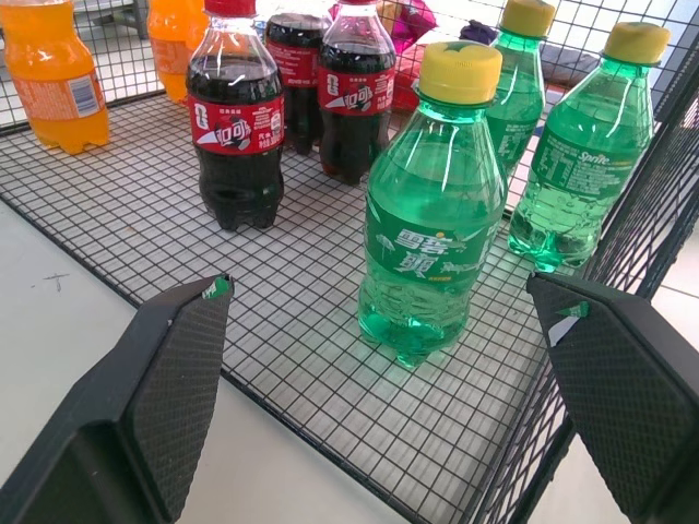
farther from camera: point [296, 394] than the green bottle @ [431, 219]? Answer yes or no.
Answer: Yes.
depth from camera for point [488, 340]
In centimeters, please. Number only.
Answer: 27.3
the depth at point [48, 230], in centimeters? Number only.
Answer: 31.3
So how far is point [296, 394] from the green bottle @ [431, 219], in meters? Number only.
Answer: 0.118
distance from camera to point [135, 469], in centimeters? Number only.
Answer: 6.1
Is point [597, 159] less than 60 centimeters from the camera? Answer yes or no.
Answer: Yes.
